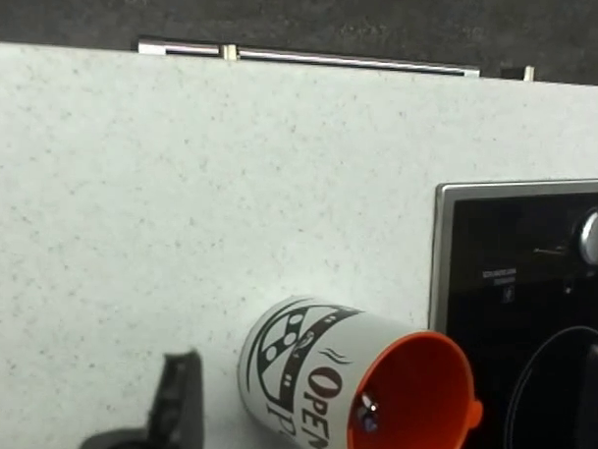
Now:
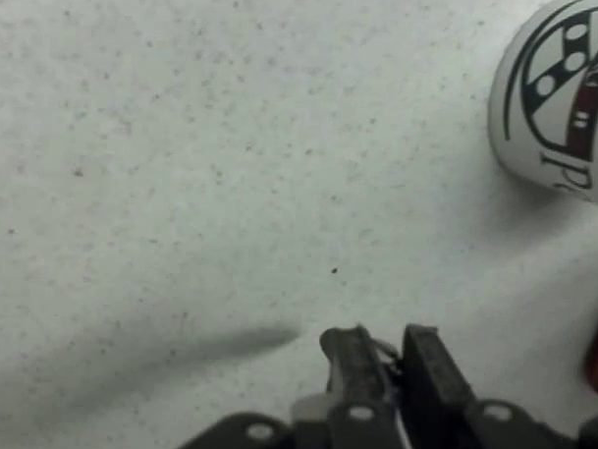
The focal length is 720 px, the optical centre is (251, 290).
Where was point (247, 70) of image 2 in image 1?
[48, 296]
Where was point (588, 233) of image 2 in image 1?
out of view
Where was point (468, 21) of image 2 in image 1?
[231, 297]
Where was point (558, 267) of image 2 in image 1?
out of view
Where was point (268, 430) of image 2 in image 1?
on the gripper
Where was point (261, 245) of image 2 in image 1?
[36, 431]
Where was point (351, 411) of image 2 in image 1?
on the gripper
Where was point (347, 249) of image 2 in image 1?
out of view
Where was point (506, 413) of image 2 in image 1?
on the gripper
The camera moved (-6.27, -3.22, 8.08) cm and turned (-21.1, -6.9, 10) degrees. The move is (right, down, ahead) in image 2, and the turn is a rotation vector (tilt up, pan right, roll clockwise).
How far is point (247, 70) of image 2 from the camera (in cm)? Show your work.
Same point in image 1: (48, 296)
Lens distortion: small
With the camera's turn undone = (48, 296) rotated by (21.1, 6.9, -10) degrees = (111, 54)
Disparity in x = 111 - 247 = -136 px
Pixels from centre = 111 - 251 = -140 px
Depth = (focal length × move right - pixels from centre × move ahead) / disparity = (720 × (-6.27) - (-140) × 8.08) / (-136) = (-4514.4 - (-1131.2)) / (-136) = -3383.2 / (-136) = 24.9 cm
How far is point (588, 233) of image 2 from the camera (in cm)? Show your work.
Same point in image 1: out of view, so can't triangulate
Estimated depth ≈ 37.5 cm
